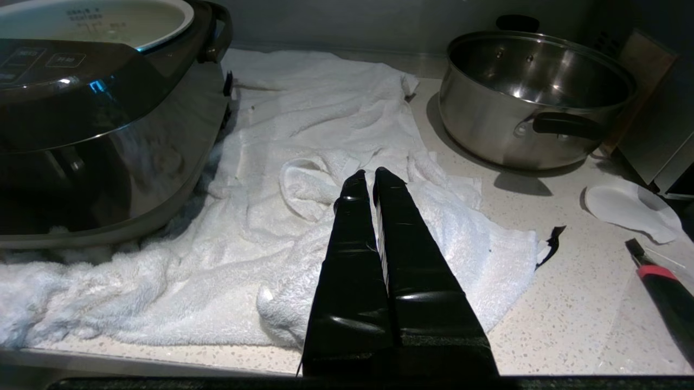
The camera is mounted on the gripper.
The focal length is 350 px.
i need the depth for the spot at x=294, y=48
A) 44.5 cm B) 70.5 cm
B

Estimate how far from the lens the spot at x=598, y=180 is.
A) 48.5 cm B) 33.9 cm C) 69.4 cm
A

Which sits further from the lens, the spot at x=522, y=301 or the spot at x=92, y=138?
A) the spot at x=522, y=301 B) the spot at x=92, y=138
A

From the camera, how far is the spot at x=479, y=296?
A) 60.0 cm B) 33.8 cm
B

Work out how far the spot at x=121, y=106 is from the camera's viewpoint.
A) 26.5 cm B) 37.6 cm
A

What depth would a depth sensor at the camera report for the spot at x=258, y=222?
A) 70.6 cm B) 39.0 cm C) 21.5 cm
B

